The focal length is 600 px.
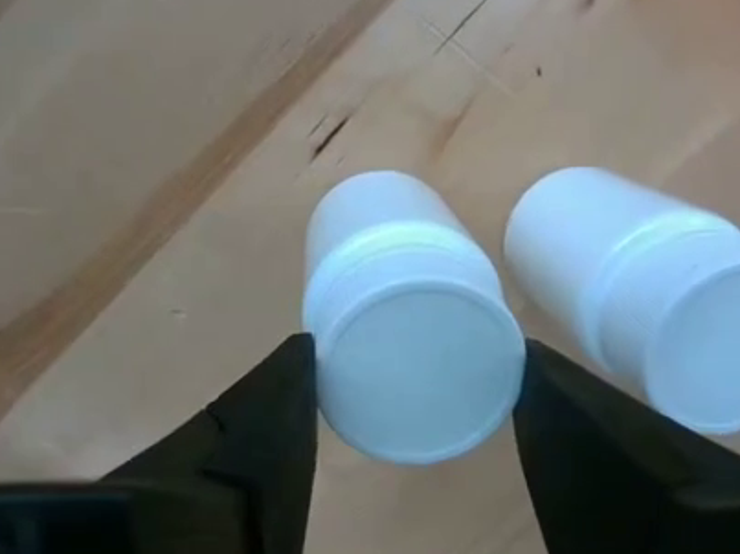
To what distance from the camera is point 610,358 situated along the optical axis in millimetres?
114

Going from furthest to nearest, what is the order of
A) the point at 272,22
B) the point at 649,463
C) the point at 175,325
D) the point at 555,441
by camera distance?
the point at 175,325, the point at 272,22, the point at 555,441, the point at 649,463

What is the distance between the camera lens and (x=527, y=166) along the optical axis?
159 millimetres

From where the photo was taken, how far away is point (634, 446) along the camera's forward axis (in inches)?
2.70

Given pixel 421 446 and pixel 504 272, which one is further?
pixel 504 272

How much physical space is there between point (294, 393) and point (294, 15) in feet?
0.316

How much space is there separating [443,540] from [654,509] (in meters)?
0.153

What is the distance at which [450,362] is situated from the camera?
0.311 ft

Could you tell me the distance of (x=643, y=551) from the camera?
0.066 m

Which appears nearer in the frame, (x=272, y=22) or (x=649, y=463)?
(x=649, y=463)

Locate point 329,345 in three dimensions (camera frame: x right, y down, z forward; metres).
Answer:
(-0.006, 0.011, 0.092)

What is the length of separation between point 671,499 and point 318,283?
6.4 cm

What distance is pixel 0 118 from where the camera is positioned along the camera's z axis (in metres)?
0.139

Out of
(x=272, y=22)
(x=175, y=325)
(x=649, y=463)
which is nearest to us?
(x=649, y=463)

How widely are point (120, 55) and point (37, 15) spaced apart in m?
0.019

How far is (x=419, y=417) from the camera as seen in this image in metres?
0.097

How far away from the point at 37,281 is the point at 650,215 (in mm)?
148

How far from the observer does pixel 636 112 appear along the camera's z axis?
0.516 feet

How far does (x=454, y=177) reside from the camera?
0.517ft

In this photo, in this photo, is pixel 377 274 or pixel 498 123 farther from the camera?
pixel 498 123

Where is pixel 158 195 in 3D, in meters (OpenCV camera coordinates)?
(-0.053, -0.021, 0.150)

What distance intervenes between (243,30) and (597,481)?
120 millimetres

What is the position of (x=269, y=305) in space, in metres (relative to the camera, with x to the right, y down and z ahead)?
(-0.028, 0.008, 0.164)
